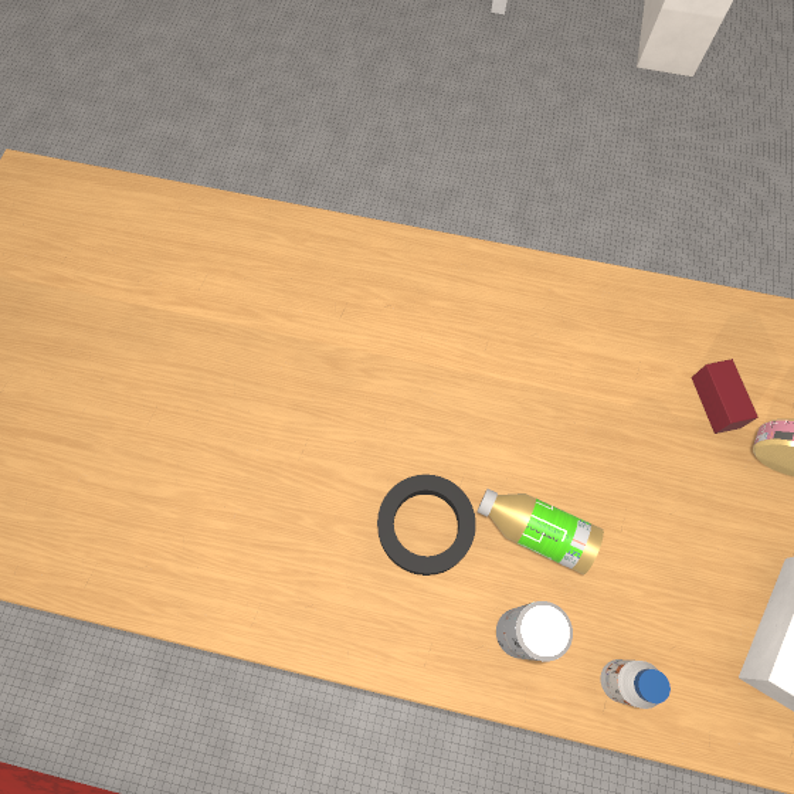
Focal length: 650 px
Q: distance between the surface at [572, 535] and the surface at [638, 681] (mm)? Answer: 155 mm
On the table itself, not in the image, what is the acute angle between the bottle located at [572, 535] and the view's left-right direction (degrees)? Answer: 26°
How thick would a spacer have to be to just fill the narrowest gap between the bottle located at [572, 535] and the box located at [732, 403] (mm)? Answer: 205 mm
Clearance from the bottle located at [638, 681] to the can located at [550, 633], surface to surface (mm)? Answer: 70 mm
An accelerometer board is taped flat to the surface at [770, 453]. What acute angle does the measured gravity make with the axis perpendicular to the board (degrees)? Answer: 90°
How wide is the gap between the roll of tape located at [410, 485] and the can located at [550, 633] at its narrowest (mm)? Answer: 74 mm
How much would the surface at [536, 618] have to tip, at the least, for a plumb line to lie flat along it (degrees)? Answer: 90°
